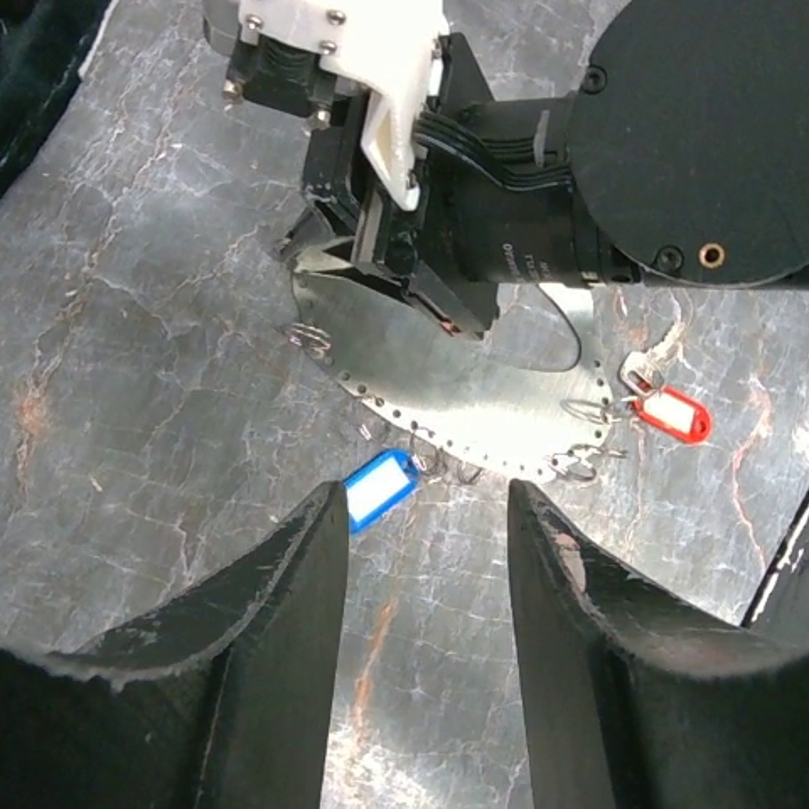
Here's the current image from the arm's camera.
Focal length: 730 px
1. If the image were flipped so that left becomes right, which side of the blue key @ (380, 489) would the red key @ (673, 415) be on, right or left?
Left.
2. Which of the red key @ (673, 415) or the blue key @ (380, 489) would come nearer the other if slid rightward in the camera's view?
The blue key.
